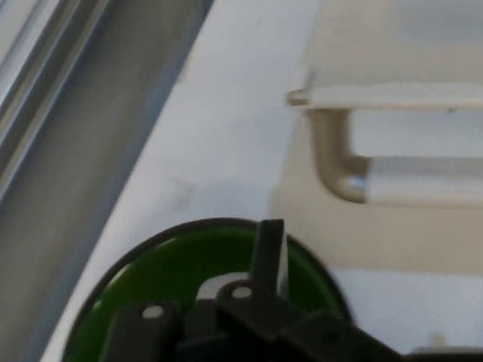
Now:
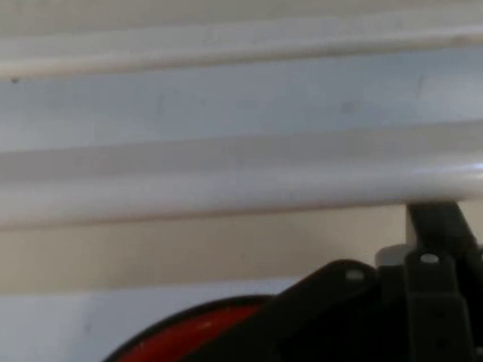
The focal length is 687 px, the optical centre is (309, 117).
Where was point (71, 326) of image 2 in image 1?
out of view
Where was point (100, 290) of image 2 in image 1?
out of view
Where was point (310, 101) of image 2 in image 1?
out of view
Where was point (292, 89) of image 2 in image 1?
out of view
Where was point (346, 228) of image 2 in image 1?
out of view
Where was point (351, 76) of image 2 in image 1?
out of view
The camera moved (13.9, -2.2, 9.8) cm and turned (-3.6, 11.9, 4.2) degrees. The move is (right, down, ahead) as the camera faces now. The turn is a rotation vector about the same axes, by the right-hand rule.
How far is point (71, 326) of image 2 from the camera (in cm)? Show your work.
In image 1: out of view, so can't triangulate
Depth by eye: about 29.8 cm
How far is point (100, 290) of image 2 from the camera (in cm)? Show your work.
In image 1: out of view, so can't triangulate
Depth by eye: about 30.2 cm
